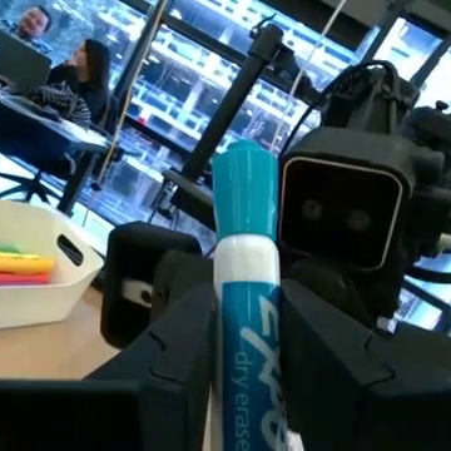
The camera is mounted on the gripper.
The marker located at <248, 415> lies at roughly 9 centimeters from the camera.
